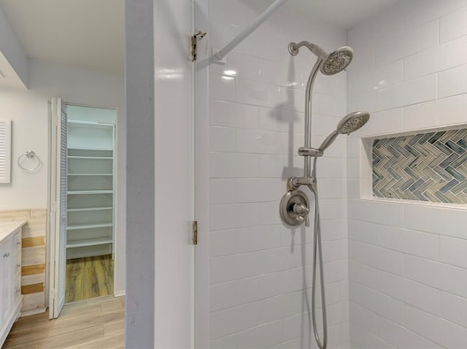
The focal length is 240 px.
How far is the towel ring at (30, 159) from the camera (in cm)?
233.0
